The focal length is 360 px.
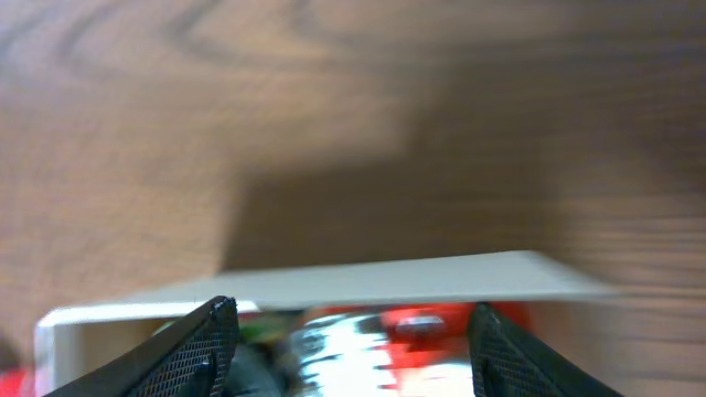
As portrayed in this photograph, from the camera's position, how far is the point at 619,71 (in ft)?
0.563

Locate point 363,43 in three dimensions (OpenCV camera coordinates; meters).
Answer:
(0.008, -0.090, 0.209)

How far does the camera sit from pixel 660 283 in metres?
0.162

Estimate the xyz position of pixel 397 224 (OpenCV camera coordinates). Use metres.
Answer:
(0.026, 0.015, 0.198)

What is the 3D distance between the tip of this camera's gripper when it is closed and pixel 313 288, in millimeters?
71

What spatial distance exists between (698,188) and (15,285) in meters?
0.447

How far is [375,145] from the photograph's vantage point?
0.670 ft

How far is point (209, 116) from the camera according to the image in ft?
0.780

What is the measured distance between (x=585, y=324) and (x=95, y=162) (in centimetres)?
32.9

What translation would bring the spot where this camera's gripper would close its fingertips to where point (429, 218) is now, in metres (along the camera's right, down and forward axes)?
(0.043, -0.023, 0.099)

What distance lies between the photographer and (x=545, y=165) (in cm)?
17.9

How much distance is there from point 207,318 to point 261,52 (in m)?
0.189

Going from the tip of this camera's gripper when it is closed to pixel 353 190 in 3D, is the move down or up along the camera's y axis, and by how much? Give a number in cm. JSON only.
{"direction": "up", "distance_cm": 3.9}

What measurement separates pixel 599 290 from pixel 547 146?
0.241ft

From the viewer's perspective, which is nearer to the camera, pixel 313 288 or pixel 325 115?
pixel 313 288

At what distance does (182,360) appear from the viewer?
0.232ft

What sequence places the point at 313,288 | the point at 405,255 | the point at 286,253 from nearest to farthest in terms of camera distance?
the point at 313,288 < the point at 405,255 < the point at 286,253

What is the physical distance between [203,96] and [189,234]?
9.3cm

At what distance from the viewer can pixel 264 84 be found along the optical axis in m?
0.227

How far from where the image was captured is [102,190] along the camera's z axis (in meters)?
0.262

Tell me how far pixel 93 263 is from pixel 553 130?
313mm

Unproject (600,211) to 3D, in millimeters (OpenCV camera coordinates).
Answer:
(121, 7, 171)

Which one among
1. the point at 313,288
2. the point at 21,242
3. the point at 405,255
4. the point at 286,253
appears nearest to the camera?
the point at 313,288

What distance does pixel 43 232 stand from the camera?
0.277 metres

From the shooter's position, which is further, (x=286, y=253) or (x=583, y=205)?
(x=286, y=253)

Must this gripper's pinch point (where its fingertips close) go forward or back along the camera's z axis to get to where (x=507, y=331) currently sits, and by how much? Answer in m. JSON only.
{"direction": "back", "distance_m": 0.020}

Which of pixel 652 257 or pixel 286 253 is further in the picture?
pixel 286 253
